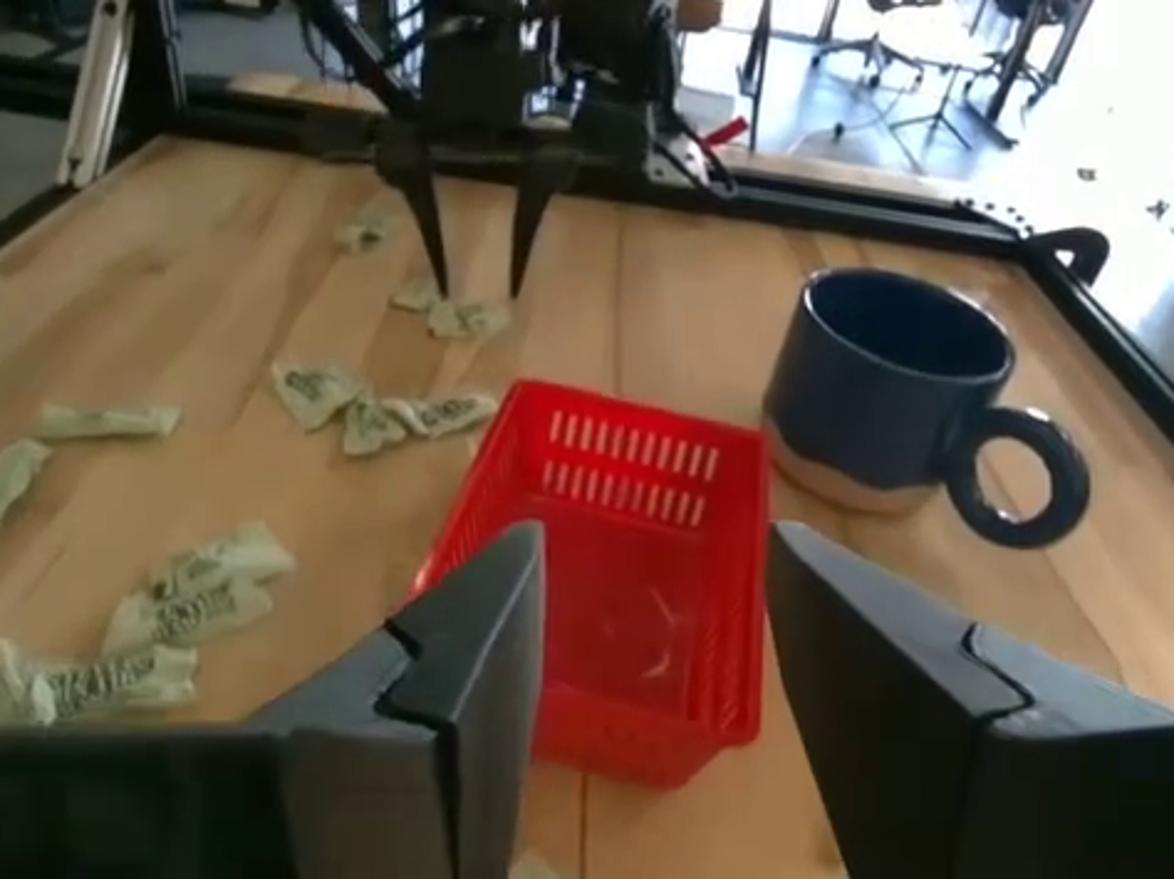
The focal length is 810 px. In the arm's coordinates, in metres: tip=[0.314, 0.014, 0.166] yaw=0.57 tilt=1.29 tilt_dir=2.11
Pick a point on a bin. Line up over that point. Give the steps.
Bin: at (615, 583)
Where the gripper would land: below the image
Gap right in the image ≈ 0.014 m
Gap up in the image ≈ 0.157 m
Image right, in the arm's axes = (cos(yaw), sin(yaw)) = (cos(0.57), sin(0.57)) = (0.842, 0.540)
Image up, in the arm's axes = (-sin(yaw), cos(yaw)) = (-0.540, 0.842)
Move = gap right * image right + gap up * image up = 0.014 * (0.842, 0.540) + 0.157 * (-0.540, 0.842) = (-0.073, 0.140) m
Target = tip + move = (0.314, 0.014) + (-0.073, 0.140) = (0.241, 0.154) m
Length of the move = sqrt((-0.073)^2 + 0.140^2) = 0.158 m
Lined up to begin with (within 0.02 m)? 0.158 >= 0.02, so no
